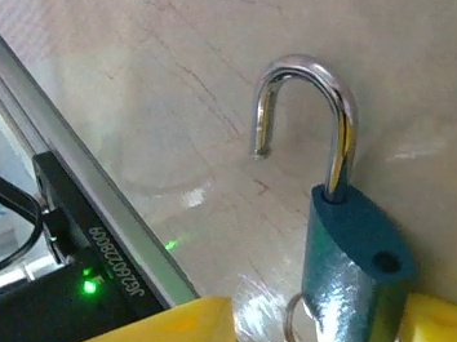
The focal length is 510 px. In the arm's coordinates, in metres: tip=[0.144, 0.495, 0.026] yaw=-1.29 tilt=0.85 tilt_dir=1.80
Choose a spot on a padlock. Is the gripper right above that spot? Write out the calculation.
Padlock: at (349, 285)
Where the gripper would land: (324, 313)
Gap right in the picture ≈ 0.007 m
Gap up in the picture ≈ 0.011 m
Picture right, in the arm's axes = (cos(yaw), sin(yaw)) = (cos(-1.29), sin(-1.29)) = (0.277, -0.961)
Picture up, in the arm's axes = (-sin(yaw), cos(yaw)) = (0.961, 0.277)
Move = gap right * picture right + gap up * picture up = 0.007 * (0.277, -0.961) + 0.011 * (0.961, 0.277) = (0.013, -0.004) m
Target = tip + move = (0.144, 0.495) + (0.013, -0.004) = (0.157, 0.491) m
Length of the move = sqrt(0.013^2 + (-0.004)^2) = 0.014 m
Lined up (within 0.02 m)? 0.014 < 0.02, so yes
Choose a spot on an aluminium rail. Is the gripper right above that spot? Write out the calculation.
Aluminium rail: at (53, 145)
Where the gripper would land: (324, 313)
Gap right in the picture ≈ -0.222 m
Gap up in the picture ≈ -0.046 m (measured parallel to the ground, though from here the point appears above the landing spot)
Picture right, in the arm's axes = (cos(yaw), sin(yaw)) = (cos(-1.29), sin(-1.29)) = (0.277, -0.961)
Picture up, in the arm's axes = (-sin(yaw), cos(yaw)) = (0.961, 0.277)
Move = gap right * picture right + gap up * picture up = -0.222 * (0.277, -0.961) + (-0.046) * (0.961, 0.277) = (-0.106, 0.201) m
Target = tip + move = (0.144, 0.495) + (-0.106, 0.201) = (0.038, 0.696) m
Length of the move = sqrt((-0.106)^2 + 0.201^2) = 0.227 m
Lined up (within 0.02 m)? 0.227 >= 0.02, so no
